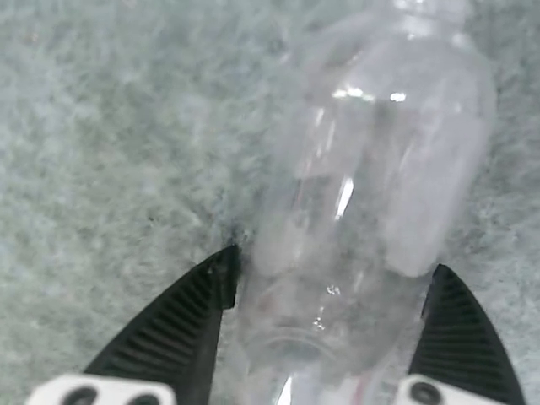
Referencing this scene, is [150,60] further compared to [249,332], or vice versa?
[249,332]

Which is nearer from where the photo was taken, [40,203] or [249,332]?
[40,203]

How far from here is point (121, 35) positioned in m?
0.10

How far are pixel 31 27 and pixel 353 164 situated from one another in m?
0.10

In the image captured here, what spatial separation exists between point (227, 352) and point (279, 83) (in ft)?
0.36

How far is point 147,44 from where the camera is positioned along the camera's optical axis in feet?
0.32

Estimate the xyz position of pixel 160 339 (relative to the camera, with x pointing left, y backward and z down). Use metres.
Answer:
(0.034, -0.112, 0.040)

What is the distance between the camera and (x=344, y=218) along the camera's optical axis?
138 millimetres

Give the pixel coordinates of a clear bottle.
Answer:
(380, 152)

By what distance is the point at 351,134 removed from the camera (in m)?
0.13

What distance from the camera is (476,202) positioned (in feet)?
0.37

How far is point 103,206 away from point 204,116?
0.04 meters

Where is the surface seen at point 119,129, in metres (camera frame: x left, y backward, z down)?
(0.043, -0.104, -0.020)

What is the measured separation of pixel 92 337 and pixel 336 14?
0.414ft

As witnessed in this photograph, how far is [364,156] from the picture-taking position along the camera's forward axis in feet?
0.43

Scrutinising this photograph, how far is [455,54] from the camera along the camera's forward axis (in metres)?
0.12

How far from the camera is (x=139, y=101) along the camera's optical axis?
102mm
